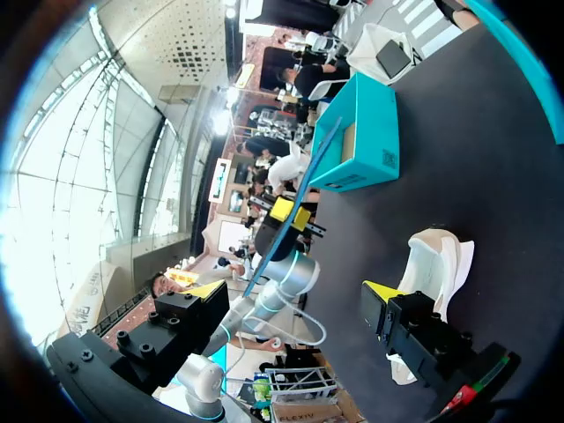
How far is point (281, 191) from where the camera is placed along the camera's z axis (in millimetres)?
2687

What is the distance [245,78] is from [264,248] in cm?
643.9

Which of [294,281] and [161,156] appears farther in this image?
[161,156]

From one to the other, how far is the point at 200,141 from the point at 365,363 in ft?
22.910

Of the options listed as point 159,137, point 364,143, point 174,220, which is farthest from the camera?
point 174,220

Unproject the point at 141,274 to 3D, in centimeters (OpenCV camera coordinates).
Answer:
(-463.6, 174.1, 397.2)

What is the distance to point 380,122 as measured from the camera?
39.3 centimetres

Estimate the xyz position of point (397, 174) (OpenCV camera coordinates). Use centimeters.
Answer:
(25.4, -10.4, 40.4)

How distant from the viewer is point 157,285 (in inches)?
32.79

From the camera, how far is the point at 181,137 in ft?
16.398

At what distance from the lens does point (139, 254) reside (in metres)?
4.089

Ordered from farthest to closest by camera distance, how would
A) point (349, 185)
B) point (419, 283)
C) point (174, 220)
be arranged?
point (174, 220)
point (349, 185)
point (419, 283)

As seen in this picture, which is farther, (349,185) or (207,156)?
(207,156)

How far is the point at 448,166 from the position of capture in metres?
0.257

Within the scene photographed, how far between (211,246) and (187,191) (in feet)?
7.807

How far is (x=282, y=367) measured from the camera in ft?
6.106

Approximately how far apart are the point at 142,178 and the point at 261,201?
5.957 metres

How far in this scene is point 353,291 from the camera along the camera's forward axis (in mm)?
518

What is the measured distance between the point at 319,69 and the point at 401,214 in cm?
184.0

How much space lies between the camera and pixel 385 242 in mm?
428

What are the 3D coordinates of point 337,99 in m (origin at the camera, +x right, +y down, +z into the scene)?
(0.146, -0.408, 0.539)

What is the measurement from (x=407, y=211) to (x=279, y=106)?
5871mm

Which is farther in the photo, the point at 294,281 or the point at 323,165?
the point at 323,165
